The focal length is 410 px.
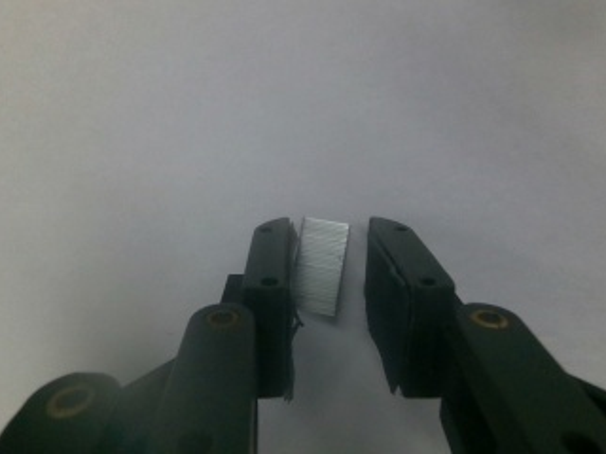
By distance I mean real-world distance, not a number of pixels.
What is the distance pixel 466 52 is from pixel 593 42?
34mm

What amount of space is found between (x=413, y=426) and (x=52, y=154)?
13.2 centimetres

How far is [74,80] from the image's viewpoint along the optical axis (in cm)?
13.0

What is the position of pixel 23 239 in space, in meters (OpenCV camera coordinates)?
(-0.085, 0.004, 0.122)

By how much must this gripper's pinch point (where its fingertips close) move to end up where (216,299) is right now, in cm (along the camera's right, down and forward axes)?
(-3.0, 1.4, 0.3)

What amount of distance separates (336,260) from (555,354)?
6.4 centimetres

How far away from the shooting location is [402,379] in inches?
2.89

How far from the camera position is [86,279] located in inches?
4.68

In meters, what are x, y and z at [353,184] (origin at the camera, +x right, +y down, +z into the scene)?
(0.014, -0.012, 0.118)

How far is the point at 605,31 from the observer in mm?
117

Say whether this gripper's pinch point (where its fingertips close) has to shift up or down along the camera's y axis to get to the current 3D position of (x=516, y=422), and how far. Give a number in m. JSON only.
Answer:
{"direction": "down", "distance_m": 0.016}

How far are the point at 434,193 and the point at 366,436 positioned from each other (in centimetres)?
6.7

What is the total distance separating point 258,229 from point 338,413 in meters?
0.055

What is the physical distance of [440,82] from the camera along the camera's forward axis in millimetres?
120

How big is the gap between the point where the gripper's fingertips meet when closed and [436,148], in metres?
0.043

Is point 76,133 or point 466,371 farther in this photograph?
point 76,133

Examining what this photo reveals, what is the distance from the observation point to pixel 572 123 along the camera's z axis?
0.114m

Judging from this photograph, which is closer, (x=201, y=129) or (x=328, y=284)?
(x=328, y=284)

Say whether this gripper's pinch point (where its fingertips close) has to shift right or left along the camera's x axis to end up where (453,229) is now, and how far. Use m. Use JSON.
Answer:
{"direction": "right", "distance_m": 0.035}

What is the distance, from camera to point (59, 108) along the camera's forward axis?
5.07 inches

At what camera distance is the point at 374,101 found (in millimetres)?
121

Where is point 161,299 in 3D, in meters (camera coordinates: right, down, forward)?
(-0.040, 0.021, 0.116)

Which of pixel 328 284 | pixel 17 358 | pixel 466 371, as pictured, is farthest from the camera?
pixel 17 358

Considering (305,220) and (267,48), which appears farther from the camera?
(267,48)

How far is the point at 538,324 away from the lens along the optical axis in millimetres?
108

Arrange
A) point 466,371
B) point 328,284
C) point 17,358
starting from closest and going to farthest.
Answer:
point 466,371, point 328,284, point 17,358

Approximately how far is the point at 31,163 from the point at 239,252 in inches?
2.88
